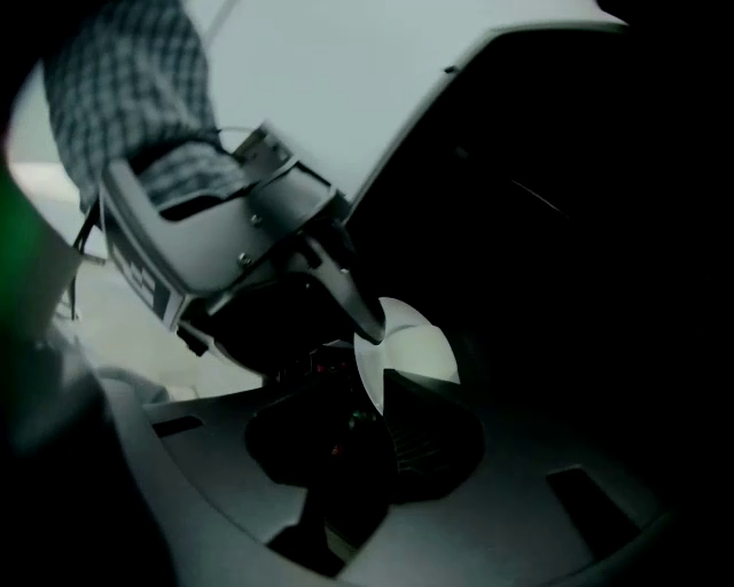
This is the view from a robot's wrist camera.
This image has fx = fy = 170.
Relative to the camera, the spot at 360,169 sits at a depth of 183 millimetres.
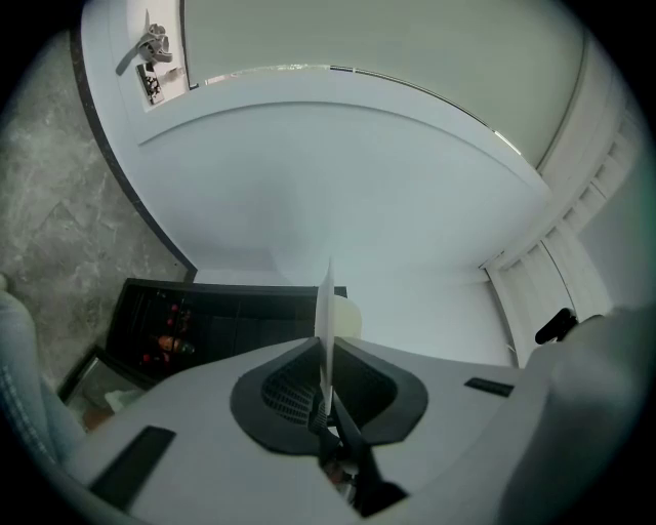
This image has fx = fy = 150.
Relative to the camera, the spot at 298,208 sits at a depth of 581 millimetres.
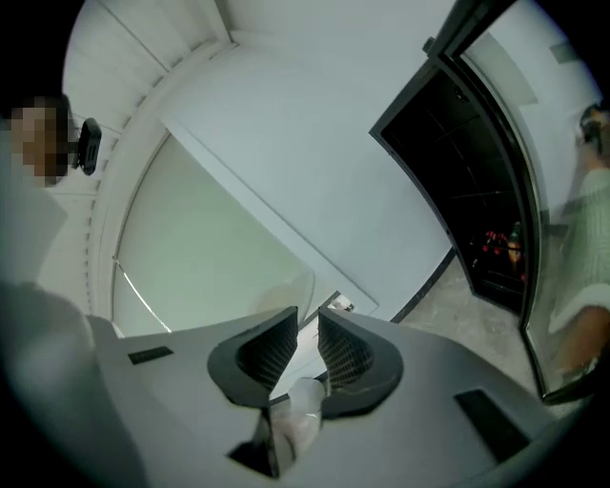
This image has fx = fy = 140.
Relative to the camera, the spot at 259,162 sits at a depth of 709 millimetres.
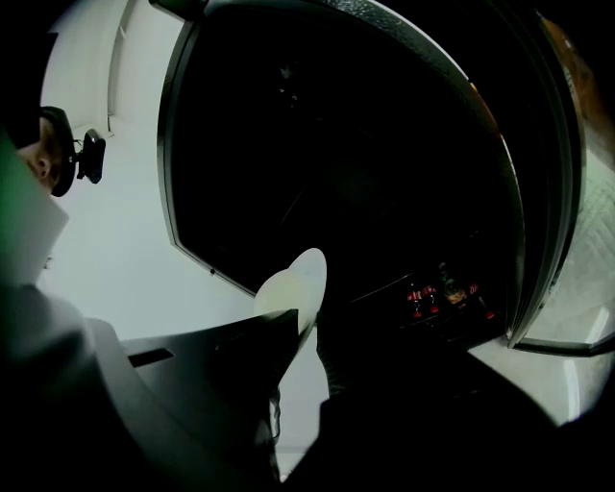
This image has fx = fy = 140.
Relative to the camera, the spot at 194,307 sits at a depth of 401 millimetres.
